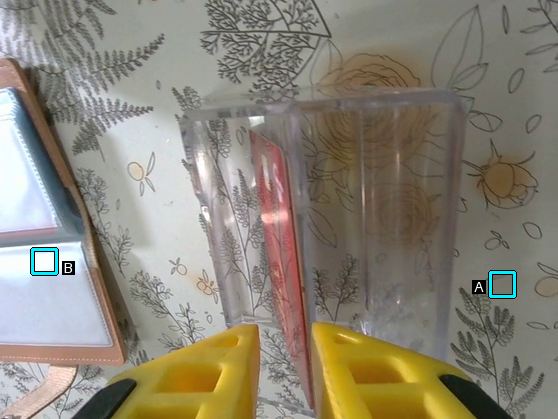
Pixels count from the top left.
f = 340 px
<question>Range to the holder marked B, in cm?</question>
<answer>17.3</answer>
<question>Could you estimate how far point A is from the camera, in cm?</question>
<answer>13.5</answer>
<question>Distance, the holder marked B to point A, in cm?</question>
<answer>21.4</answer>
